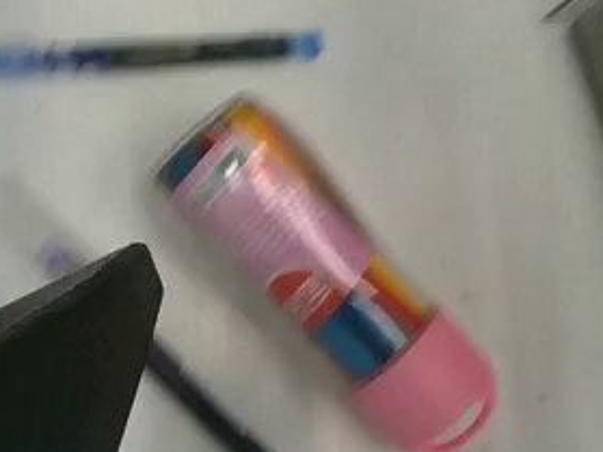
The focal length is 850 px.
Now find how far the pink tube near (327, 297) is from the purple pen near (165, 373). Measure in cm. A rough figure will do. 6
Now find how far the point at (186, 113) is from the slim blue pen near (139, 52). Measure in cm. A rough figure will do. 3
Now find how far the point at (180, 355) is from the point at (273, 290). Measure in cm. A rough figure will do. 4
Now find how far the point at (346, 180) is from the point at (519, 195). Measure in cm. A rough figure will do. 7
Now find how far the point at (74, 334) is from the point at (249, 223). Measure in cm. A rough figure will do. 14
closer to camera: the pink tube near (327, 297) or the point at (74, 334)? point at (74, 334)
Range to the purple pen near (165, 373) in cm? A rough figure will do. 28
